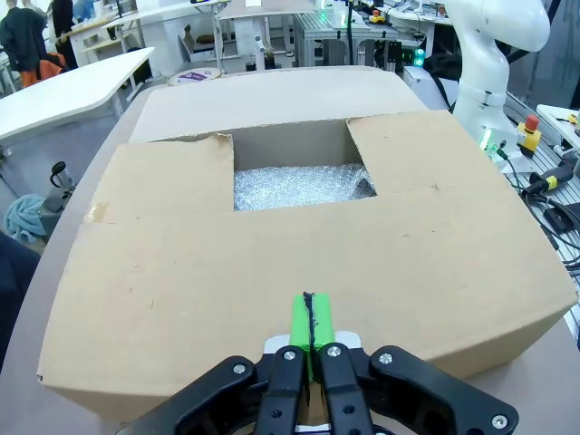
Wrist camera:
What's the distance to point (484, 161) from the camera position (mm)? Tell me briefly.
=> 258 mm, roughly.
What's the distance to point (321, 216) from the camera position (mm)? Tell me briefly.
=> 220 mm, roughly.
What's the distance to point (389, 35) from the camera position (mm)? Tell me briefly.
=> 1766 mm, roughly.
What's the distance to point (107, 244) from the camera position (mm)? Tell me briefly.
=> 208 mm, roughly.
